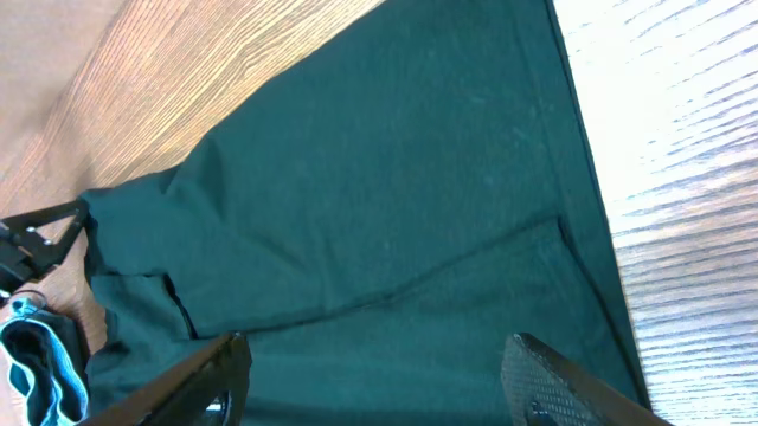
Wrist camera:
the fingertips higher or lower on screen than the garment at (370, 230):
lower
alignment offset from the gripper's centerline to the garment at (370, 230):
left: 0.2 inches, then down: 2.3 inches
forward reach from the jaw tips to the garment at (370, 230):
7.1 inches
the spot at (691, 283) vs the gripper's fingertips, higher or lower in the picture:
higher
